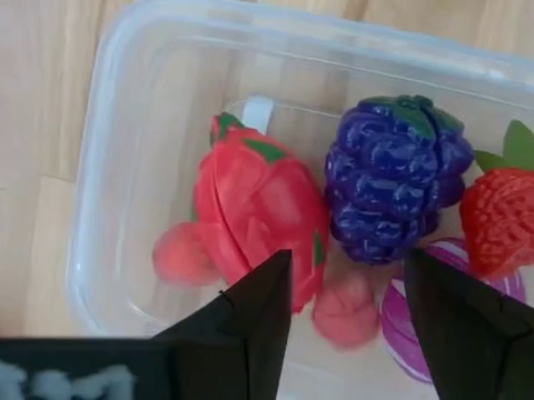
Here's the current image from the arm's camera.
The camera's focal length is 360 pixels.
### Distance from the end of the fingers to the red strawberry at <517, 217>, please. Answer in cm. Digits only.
5.0

